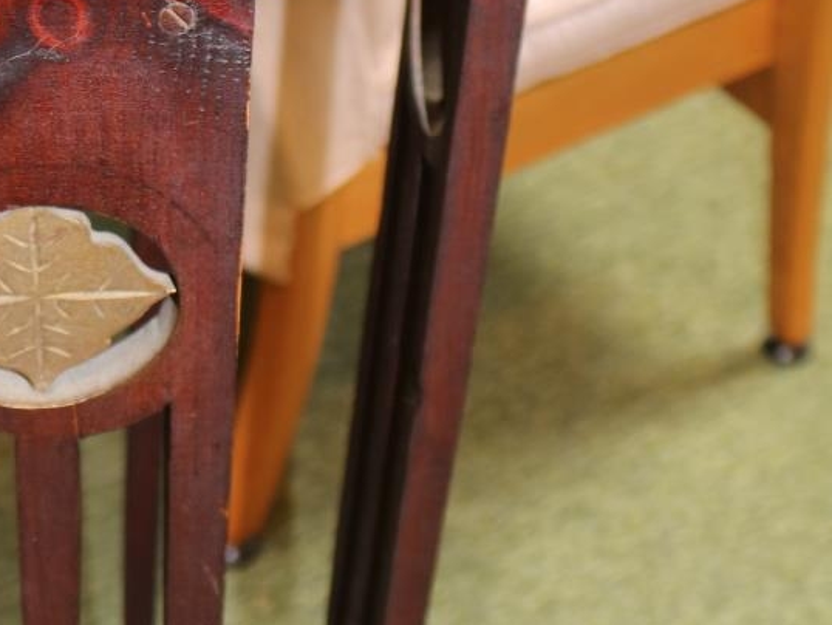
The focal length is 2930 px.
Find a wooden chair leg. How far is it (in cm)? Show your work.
Pixel: (279, 376)
Edge pixels: (232, 557), (330, 200)
Apparent size = √((330 − 232)² + (557 − 200)²) = 370 px
Real size ≈ 23.4 cm
Depth = focal length × real size ÷ apparent size = 2930 × 23.4 ÷ 370 = 185.3 cm
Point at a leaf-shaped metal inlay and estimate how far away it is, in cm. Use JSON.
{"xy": [37, 290], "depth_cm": 96.6}
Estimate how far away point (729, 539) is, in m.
2.01
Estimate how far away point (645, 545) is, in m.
2.01
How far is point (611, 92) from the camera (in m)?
1.88
